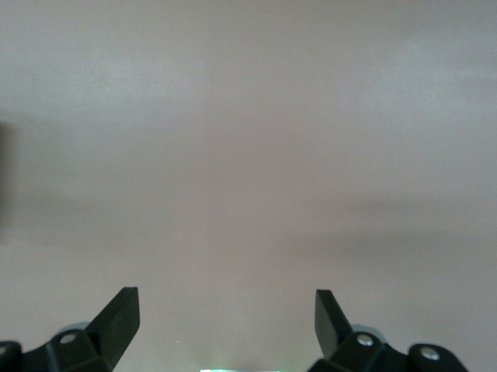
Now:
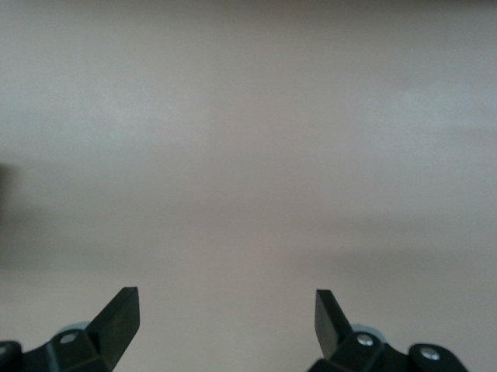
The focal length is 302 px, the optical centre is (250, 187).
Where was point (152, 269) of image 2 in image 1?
[152, 225]
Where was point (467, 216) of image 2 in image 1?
[469, 170]
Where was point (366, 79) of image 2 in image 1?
[369, 26]
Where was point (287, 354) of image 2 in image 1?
[286, 307]
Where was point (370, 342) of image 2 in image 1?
on the gripper
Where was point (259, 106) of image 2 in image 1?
[257, 57]
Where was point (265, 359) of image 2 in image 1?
[264, 312]
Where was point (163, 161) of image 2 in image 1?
[159, 116]
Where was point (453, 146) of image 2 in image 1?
[458, 96]
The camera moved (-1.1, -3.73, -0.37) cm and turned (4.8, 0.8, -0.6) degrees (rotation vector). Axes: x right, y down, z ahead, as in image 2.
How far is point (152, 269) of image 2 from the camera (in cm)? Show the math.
Same point in image 1: (152, 225)
Lens distortion: small
Corrected for the turn = (152, 225) rotated by (-4.8, -0.8, 0.6) degrees = (145, 250)
Disparity in y = 250 - 269 = -19 px
Pixels from centre = 250 - 187 = 63 px
Depth = (focal length * move down - pixels from centre * move ahead) / disparity = (302 * (-3.73) - 63 * (-0.37)) / (-19) = (-1126.46 - (-23.31)) / (-19) = -1103.15 / (-19) = 58.1 cm
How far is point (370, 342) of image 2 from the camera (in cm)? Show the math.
Same point in image 1: it moves with the camera, so can't triangulate
Estimated depth ~ 10.2 cm
